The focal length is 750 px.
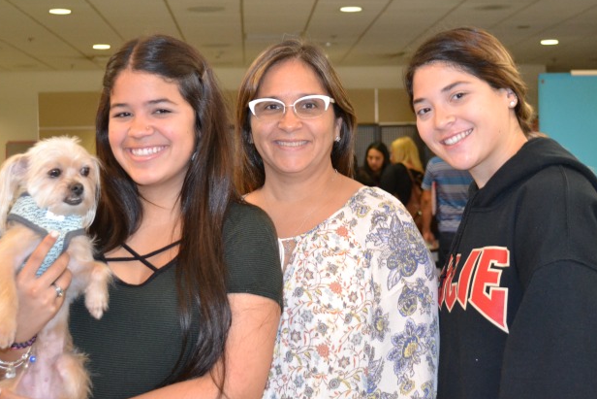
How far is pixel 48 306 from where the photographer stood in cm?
183

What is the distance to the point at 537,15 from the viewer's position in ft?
32.3

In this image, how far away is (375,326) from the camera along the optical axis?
1973 millimetres

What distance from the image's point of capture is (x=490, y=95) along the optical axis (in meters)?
1.74

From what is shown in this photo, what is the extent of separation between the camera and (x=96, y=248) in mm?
1916

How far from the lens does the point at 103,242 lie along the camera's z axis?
74.8 inches

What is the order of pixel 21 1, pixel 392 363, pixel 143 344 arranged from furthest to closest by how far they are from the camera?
pixel 21 1 → pixel 392 363 → pixel 143 344

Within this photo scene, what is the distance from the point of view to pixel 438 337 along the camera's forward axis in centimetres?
197

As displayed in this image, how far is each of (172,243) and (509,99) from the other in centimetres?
86

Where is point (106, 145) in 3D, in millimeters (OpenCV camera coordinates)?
(-495, -140, 1943)

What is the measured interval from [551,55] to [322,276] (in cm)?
1304

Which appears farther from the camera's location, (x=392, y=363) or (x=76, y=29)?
(x=76, y=29)

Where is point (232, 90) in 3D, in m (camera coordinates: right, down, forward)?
(-1.27, -2.08, 14.42)

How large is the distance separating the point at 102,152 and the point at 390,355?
2.99 feet

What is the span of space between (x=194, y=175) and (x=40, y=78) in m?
14.3

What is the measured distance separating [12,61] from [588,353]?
13.6 m

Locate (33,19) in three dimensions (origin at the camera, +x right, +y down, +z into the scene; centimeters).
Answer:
(-334, -226, 953)

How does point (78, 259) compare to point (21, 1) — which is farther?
point (21, 1)

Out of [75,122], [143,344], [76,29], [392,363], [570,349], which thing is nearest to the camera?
[570,349]

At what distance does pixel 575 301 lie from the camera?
136 centimetres

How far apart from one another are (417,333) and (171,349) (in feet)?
2.15

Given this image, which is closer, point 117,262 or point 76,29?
point 117,262

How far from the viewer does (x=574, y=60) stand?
14516 millimetres
